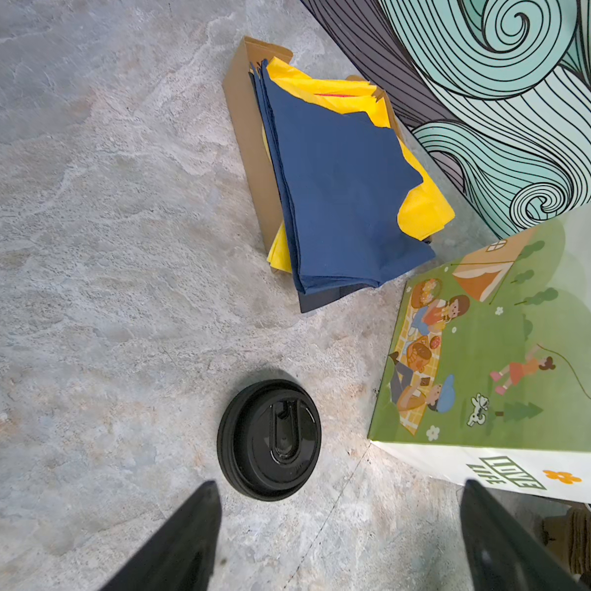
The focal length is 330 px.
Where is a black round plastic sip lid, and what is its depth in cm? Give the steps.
Location: (271, 427)
Edge pixels: (217, 440), (320, 440)
Apparent size = 320 - 217 = 103 px
Real size ≈ 8.4 cm
Distance from the camera = focal length × real size / apparent size = 330 × 8.4 / 103 = 26.9 cm
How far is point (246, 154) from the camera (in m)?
0.338
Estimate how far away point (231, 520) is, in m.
0.257
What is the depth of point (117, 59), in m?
0.294
